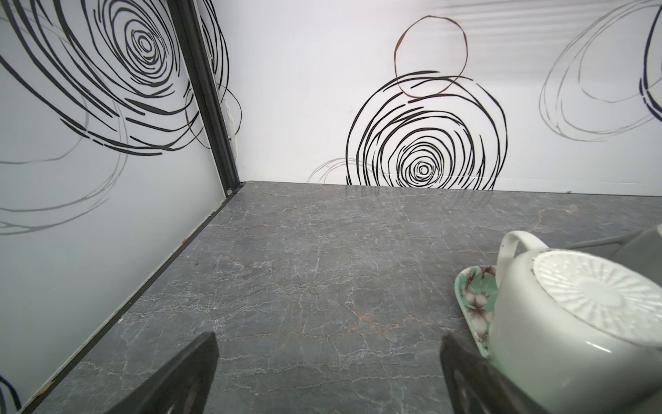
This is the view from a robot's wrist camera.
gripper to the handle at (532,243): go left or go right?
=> right
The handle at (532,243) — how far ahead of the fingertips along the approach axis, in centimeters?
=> 8.1 centimeters more.
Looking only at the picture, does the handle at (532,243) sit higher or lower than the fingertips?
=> In the picture, the handle at (532,243) appears higher than the fingertips.
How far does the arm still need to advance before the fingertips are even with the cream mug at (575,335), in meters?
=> 0.014 meters along the approach axis.
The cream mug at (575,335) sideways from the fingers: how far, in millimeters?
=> I'd say 124 millimeters to the right.
